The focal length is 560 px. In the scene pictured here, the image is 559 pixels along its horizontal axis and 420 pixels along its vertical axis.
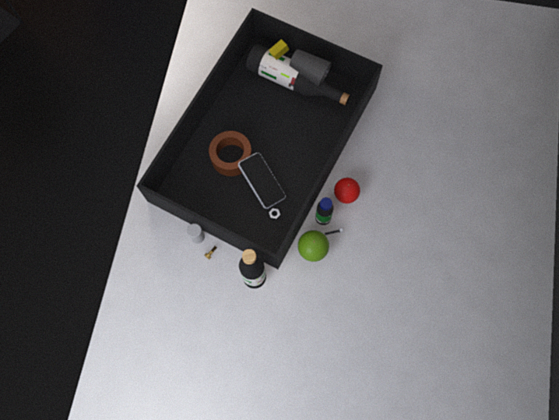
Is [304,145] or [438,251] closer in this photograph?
[438,251]

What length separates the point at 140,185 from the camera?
140.0cm

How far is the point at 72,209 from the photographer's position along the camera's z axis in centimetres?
251.0

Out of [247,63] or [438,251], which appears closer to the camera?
[438,251]

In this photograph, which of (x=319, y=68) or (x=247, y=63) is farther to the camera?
(x=247, y=63)

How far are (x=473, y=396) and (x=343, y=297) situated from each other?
0.386 m

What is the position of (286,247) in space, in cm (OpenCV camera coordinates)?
(1.6, 9.2, 138.5)

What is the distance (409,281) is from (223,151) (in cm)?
61.0

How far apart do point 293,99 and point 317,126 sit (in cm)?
11.0

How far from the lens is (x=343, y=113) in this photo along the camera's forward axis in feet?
5.204

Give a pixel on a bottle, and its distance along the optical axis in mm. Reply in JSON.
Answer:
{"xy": [324, 211], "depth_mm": 1395}

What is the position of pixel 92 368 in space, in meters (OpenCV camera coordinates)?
(-0.460, 0.389, 1.377)

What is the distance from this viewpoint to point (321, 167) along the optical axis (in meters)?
1.535

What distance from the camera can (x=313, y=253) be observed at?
1.394 metres

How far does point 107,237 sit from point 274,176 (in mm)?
1217

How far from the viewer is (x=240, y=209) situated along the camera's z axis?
1500 millimetres

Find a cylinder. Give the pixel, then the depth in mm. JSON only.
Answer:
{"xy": [195, 233], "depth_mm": 1415}

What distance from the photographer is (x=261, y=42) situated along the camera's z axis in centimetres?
166.4

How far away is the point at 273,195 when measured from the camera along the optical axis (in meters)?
1.481
